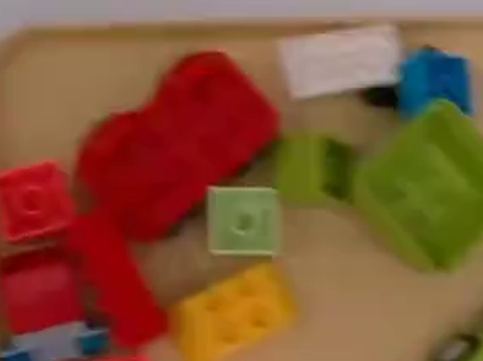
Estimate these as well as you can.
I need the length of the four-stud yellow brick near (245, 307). I'd guess 5.9 cm.
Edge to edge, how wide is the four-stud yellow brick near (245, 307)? Somewhere near 3.3 cm.
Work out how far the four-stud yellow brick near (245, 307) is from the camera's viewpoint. Approximately 31.0 cm.
